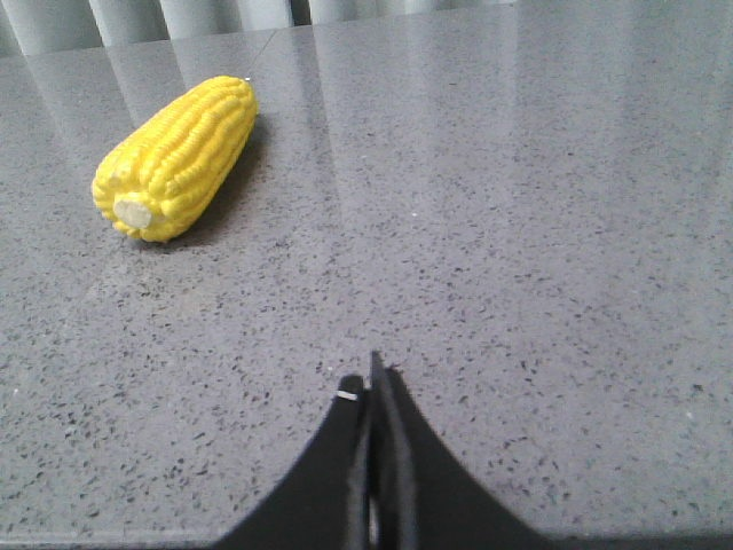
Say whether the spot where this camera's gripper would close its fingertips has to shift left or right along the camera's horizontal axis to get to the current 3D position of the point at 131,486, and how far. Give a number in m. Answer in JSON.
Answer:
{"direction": "left", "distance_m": 0.071}

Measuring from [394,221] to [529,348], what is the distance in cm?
10.3

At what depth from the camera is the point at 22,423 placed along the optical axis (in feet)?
0.63

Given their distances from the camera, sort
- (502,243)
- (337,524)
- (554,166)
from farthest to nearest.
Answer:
1. (554,166)
2. (502,243)
3. (337,524)

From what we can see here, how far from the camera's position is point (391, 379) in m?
0.11

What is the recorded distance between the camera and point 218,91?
1.116 ft

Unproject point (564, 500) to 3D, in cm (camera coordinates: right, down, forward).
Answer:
(5.2, 6.2, 14.8)

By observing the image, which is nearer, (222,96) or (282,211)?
(282,211)

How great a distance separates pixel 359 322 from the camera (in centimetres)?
21.5

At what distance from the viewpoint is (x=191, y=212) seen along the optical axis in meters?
0.27

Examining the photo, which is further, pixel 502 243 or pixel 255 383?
pixel 502 243

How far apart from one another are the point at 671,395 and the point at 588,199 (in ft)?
0.40

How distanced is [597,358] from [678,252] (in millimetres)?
74

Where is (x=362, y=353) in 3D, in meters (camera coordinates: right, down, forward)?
(0.000, 0.033, 0.201)

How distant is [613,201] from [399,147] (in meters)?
0.13

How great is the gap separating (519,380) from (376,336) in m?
0.05

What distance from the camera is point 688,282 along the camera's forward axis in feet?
0.70

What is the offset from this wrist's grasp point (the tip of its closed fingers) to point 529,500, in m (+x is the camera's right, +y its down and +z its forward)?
(0.041, 0.031, 0.033)

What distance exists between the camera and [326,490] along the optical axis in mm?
73

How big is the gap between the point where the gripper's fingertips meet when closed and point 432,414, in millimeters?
64

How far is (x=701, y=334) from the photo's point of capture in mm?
191

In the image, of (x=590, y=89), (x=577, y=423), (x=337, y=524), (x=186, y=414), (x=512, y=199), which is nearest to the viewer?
(x=337, y=524)

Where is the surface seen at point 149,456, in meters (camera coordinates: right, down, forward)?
(-0.066, 0.060, 0.175)

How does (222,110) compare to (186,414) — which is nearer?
(186,414)

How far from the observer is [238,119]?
0.34 metres

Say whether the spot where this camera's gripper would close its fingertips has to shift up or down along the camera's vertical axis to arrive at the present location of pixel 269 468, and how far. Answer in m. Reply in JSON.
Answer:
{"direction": "down", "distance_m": 0.028}

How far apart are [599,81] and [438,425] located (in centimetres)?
32.5
